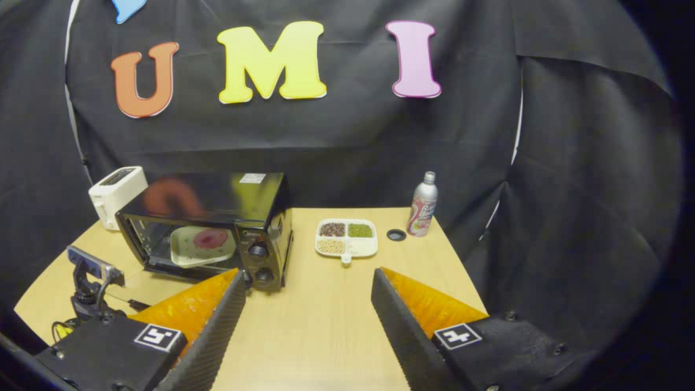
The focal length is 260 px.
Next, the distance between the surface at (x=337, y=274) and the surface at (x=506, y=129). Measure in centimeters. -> 82.1 centimeters
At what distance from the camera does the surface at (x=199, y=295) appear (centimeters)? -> 10.4 centimeters
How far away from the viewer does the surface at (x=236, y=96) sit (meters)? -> 0.691 meters
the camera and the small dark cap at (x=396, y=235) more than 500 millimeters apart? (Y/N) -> Y
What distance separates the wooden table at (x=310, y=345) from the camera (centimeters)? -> 36.2 centimeters
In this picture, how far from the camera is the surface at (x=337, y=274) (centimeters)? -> 53.9 centimeters
